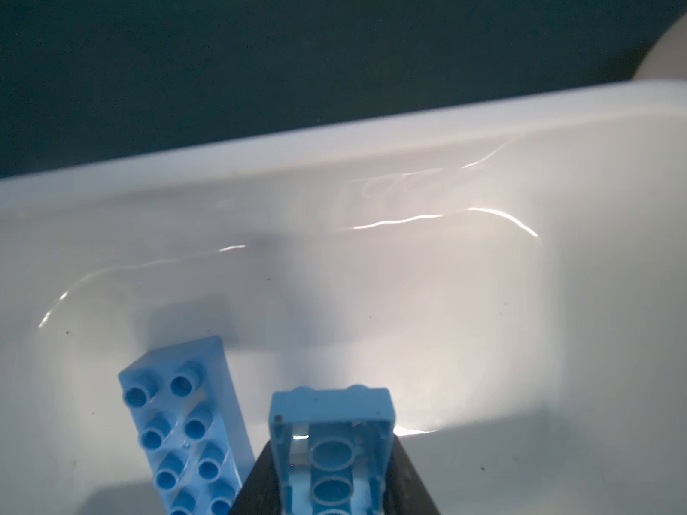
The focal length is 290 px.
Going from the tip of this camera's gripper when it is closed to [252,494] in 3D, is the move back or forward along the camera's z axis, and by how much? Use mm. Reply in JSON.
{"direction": "back", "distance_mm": 27}

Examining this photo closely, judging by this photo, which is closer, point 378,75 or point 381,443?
point 381,443

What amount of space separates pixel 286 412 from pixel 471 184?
0.10 metres

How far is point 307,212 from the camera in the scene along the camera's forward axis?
11.2 centimetres

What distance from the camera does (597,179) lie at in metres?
0.12

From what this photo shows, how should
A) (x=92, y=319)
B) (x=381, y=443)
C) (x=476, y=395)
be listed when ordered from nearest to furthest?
(x=381, y=443), (x=92, y=319), (x=476, y=395)

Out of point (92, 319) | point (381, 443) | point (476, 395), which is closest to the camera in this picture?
point (381, 443)

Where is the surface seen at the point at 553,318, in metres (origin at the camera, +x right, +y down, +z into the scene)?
(0.088, 0.025, 0.126)

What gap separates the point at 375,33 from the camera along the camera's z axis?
4.53 inches

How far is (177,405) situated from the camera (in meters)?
0.10

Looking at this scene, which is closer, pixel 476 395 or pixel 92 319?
pixel 92 319

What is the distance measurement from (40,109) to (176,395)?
0.362ft

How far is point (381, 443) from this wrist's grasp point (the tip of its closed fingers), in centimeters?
2.8

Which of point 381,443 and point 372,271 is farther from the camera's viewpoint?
point 372,271

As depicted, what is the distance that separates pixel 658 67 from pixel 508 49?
5.2 cm

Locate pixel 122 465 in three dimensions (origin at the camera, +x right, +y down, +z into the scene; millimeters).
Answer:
(-98, 86, 116)

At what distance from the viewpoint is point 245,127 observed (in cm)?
11.2

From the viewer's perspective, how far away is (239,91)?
11.1 cm

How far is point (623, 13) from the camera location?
12.1 cm

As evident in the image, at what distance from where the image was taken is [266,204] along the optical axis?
0.361ft

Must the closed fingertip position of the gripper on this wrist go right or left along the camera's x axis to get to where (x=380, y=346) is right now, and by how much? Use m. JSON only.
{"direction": "right", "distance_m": 0.021}

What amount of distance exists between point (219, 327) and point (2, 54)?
0.12m

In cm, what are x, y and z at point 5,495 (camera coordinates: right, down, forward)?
(-12.4, 8.1, 9.2)

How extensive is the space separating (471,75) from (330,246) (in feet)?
0.27

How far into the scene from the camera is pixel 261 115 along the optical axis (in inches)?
4.42

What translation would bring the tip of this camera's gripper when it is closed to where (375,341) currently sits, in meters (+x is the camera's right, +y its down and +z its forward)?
(0.019, -0.024, 0.034)

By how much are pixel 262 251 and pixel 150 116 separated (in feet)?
0.20
